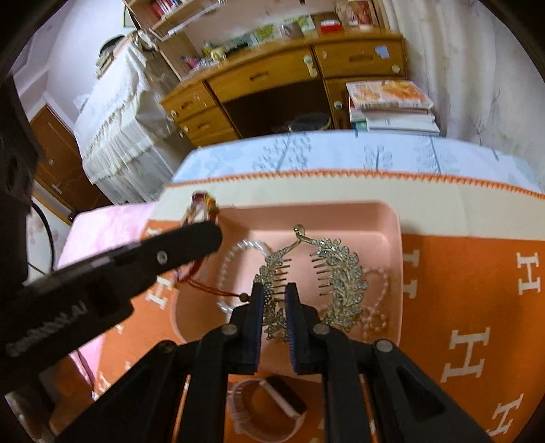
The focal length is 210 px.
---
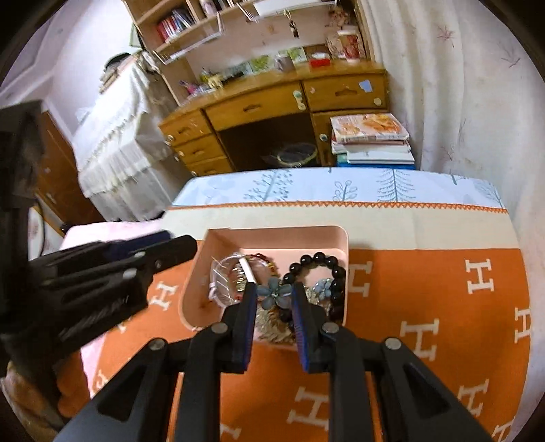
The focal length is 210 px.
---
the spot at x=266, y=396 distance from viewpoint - 16.6cm
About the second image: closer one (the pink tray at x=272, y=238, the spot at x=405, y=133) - the pink tray at x=272, y=238
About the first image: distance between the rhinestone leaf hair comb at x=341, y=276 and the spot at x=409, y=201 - 13.0cm
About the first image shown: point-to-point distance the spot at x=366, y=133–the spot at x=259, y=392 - 33.0cm
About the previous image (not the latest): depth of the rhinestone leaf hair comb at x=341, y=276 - 11.2cm
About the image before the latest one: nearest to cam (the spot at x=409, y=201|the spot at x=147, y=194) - the spot at x=409, y=201
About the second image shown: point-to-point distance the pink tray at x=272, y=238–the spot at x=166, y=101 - 136.4cm
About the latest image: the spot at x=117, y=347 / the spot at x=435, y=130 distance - 87.3cm
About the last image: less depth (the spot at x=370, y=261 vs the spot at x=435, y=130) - the spot at x=370, y=261
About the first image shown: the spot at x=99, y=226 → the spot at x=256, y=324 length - 113.5cm
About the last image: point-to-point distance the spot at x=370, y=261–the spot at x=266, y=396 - 18.8cm
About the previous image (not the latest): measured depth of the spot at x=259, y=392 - 14.3cm
